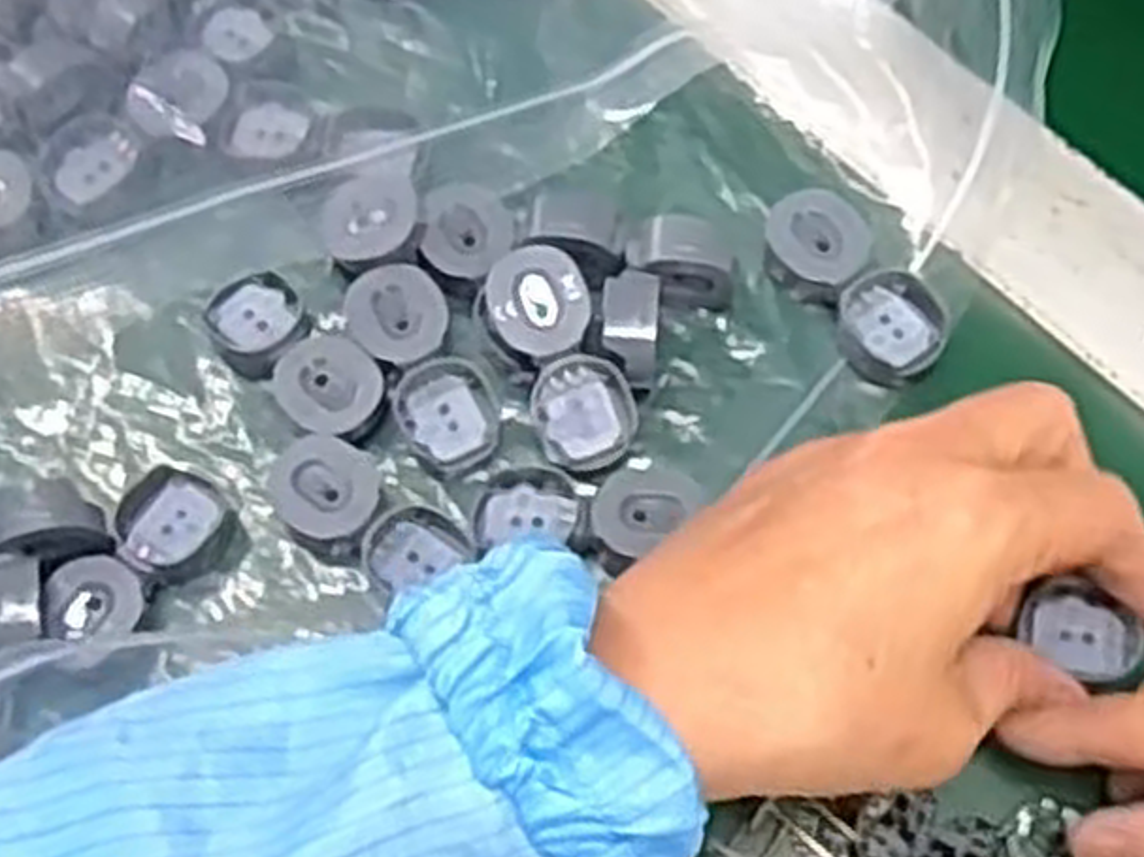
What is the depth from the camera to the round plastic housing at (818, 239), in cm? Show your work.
Opposite edges: (819, 188), (819, 303)
Physical span parallel to the image plane ≈ 3.1 cm
Span in the image = 303 - 188 = 115 px
Focal length ≈ 1490 px
Distance from the camera = focal length · physical span / span in the image = 1490 · 3.1 / 115 = 40.2 cm
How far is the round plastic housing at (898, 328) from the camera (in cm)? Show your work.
Opposite edges: (890, 268), (890, 388)
Physical span parallel to the image plane ≈ 3.1 cm
Span in the image = 388 - 268 = 120 px
Distance from the camera = focal length · physical span / span in the image = 1490 · 3.1 / 120 = 38.5 cm
